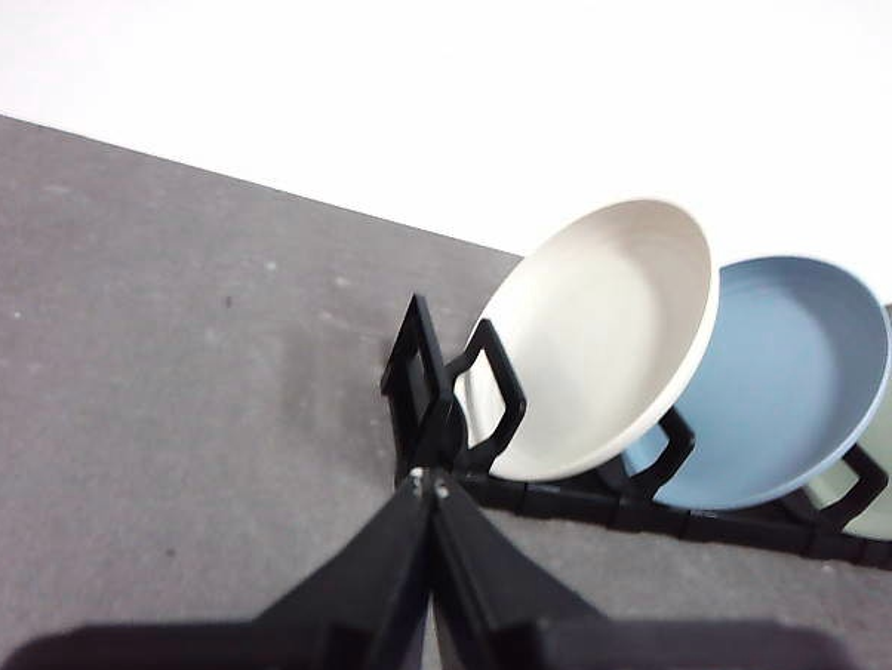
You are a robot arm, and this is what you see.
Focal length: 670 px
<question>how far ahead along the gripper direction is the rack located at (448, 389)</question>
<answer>Approx. 22.8 centimetres.</answer>
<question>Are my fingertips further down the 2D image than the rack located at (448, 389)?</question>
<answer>Yes.</answer>
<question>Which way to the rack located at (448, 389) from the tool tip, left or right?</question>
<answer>Right.</answer>
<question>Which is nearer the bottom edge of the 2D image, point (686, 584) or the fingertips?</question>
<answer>Point (686, 584).</answer>
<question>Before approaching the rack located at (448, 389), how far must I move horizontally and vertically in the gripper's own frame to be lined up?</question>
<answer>Right: 1.1 centimetres; down: 7.5 centimetres.</answer>
